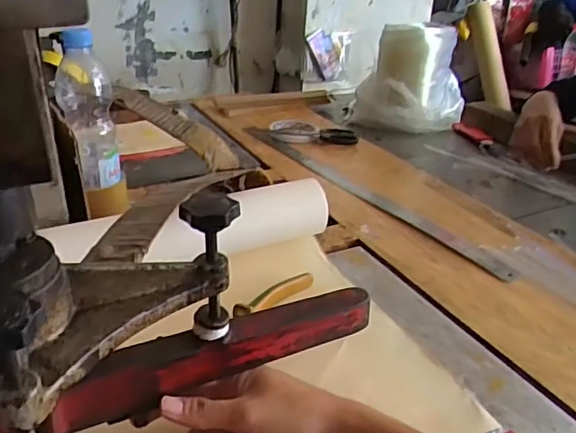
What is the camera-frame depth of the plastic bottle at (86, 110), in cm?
70.3
